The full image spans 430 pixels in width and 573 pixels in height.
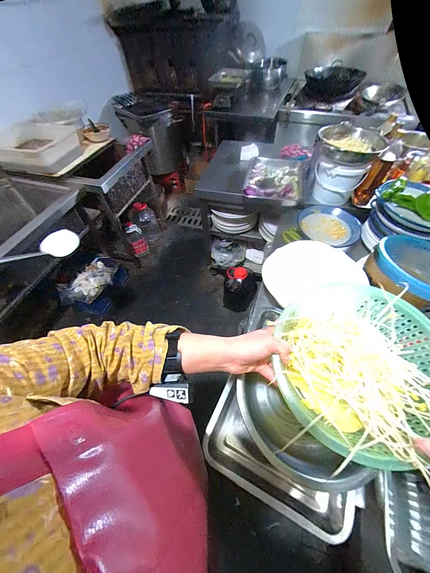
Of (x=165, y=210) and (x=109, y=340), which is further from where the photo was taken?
(x=165, y=210)

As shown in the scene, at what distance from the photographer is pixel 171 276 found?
178.4cm

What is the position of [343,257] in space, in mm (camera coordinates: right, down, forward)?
(461, -103, 777)

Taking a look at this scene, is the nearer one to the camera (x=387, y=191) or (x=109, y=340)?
(x=109, y=340)

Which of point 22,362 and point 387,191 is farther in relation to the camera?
point 387,191

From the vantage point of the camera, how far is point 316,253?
769mm

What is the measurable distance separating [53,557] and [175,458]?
157mm

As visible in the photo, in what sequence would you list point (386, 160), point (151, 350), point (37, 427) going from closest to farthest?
point (37, 427) < point (151, 350) < point (386, 160)

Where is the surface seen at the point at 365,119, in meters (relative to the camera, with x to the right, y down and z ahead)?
(1.186, -1.316, 1.700)

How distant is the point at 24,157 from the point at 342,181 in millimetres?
1634

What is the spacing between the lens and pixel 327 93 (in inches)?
77.10

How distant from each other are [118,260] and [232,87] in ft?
5.61

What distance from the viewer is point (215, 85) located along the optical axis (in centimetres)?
180.6

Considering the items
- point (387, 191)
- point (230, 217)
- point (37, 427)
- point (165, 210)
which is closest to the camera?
point (37, 427)

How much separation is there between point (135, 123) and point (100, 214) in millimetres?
943

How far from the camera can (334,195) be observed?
3.289ft

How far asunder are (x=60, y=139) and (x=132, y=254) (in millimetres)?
874

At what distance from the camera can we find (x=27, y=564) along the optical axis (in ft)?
0.39

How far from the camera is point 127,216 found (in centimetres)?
183.5

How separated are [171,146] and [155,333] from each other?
2.48 metres

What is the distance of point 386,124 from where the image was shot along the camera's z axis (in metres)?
0.95

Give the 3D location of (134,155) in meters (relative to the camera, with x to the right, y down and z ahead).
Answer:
(-0.539, -0.875, 1.443)

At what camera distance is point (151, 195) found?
206.0cm
